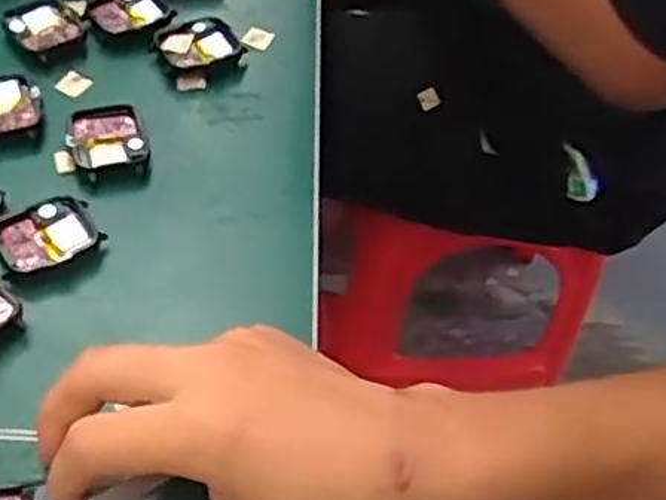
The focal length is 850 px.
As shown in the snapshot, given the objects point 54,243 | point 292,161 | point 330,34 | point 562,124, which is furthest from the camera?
point 330,34

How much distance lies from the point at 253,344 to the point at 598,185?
476 mm

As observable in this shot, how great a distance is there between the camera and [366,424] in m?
0.297

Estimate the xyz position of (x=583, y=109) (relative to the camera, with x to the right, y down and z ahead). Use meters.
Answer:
(0.186, -0.104, 0.656)

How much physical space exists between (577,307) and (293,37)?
641 mm

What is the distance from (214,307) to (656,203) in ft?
1.600

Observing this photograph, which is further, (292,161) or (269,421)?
(292,161)

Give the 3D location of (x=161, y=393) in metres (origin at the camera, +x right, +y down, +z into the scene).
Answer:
(-0.058, 0.049, 0.284)

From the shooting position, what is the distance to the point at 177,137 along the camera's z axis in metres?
0.427

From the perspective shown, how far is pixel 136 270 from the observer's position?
0.387 m

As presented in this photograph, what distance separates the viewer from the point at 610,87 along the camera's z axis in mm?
484

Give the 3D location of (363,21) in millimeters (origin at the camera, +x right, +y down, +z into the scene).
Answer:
(26, -202, 773)

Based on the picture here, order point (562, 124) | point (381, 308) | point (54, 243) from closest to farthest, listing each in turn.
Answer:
1. point (54, 243)
2. point (562, 124)
3. point (381, 308)

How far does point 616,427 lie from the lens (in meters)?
0.353

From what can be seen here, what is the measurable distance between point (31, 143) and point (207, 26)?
0.118 m

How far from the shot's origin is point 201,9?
49.9cm

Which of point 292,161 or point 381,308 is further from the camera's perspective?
point 381,308

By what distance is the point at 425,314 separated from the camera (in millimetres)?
1266

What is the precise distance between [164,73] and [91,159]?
0.074 m

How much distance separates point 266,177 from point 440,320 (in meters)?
0.865

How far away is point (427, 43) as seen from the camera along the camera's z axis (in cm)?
72.6

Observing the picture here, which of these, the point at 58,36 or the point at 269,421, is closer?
the point at 269,421

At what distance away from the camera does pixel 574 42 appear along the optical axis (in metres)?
0.471
